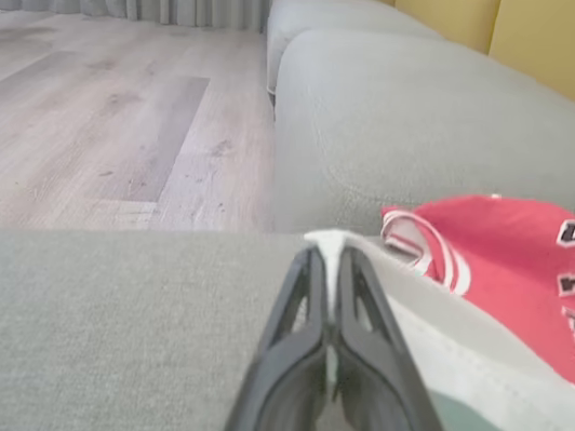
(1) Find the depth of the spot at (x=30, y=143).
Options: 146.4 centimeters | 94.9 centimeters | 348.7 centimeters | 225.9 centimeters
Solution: 146.4 centimeters
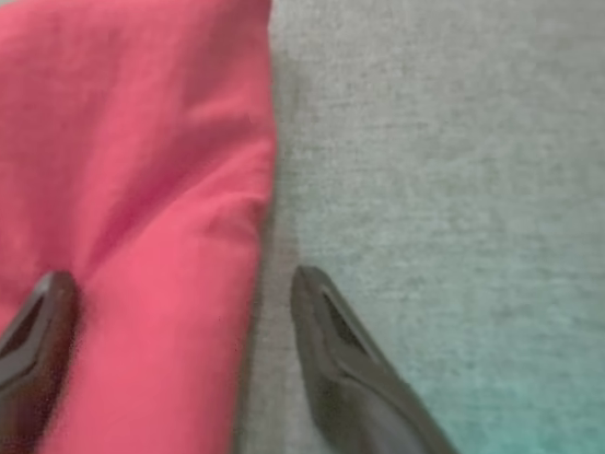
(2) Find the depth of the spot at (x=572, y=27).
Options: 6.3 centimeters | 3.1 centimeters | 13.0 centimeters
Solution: 13.0 centimeters
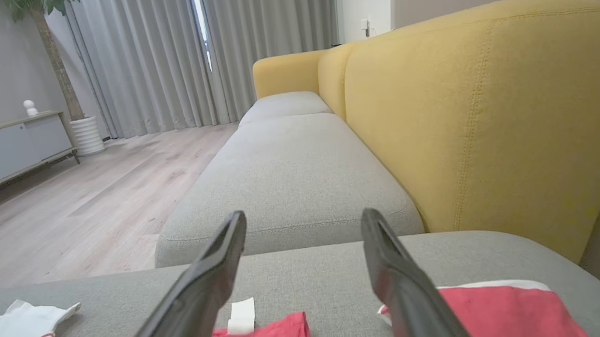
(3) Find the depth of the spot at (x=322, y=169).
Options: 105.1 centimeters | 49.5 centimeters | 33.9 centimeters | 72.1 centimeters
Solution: 72.1 centimeters
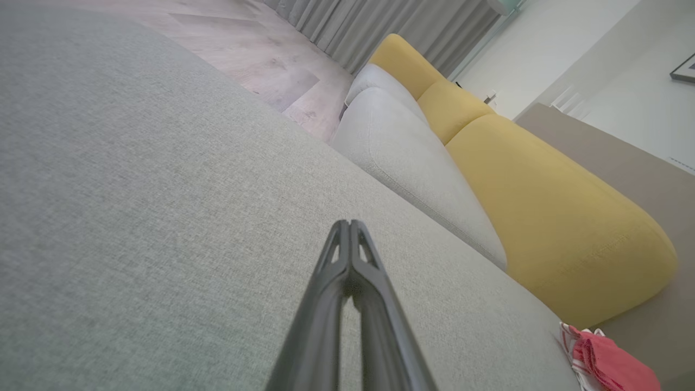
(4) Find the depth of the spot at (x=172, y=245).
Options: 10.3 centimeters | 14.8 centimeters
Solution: 14.8 centimeters
